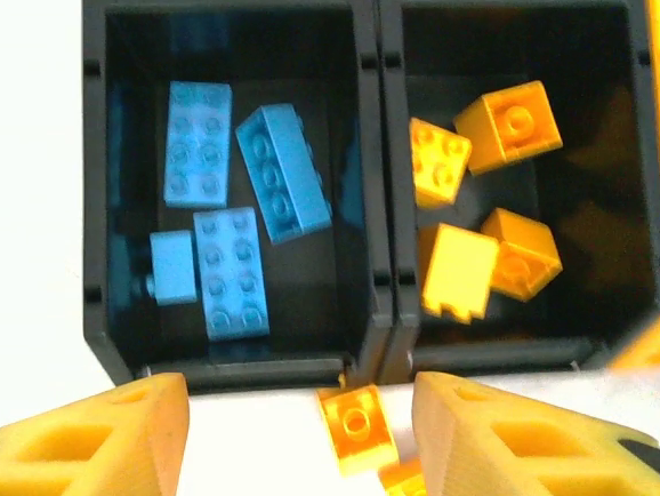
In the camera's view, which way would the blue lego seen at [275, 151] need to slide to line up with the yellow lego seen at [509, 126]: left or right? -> right
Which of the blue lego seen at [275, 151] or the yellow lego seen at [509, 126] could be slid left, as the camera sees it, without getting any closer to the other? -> the blue lego
